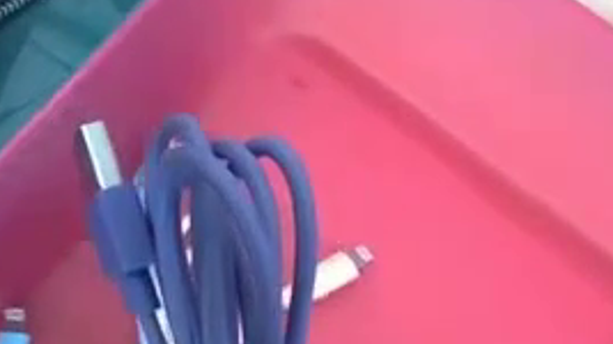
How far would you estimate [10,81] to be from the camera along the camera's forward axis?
0.713 feet

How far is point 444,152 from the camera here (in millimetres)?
235

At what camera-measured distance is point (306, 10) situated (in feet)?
0.747

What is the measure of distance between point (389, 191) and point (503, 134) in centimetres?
3.6

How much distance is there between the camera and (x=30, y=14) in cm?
22.2

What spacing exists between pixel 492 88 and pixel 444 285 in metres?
0.057

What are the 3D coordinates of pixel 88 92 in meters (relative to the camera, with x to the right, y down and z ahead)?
(-0.050, -0.018, 0.169)

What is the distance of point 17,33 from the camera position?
220 mm

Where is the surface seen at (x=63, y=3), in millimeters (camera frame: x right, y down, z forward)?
(-75, -51, 226)

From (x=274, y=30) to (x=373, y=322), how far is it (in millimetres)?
91

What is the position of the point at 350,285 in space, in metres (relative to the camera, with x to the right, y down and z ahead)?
(0.012, 0.033, 0.218)

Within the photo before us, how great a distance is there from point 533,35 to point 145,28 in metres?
0.096

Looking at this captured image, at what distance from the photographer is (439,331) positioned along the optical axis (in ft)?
0.712

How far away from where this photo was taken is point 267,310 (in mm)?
113

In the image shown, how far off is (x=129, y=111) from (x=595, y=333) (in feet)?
0.478

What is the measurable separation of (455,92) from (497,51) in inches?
0.96

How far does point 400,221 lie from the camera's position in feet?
0.743

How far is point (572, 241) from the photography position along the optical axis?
0.231 m
